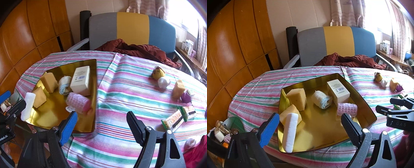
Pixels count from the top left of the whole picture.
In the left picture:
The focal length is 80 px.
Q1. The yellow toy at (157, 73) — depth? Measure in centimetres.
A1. 25.2 centimetres

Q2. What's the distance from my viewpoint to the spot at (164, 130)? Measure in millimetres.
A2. 149 millimetres

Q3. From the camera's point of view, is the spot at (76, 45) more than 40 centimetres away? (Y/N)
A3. Y

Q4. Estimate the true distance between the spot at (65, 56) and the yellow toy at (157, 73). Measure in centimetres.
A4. 60.3 centimetres

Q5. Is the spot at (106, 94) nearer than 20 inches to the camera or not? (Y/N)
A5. Y

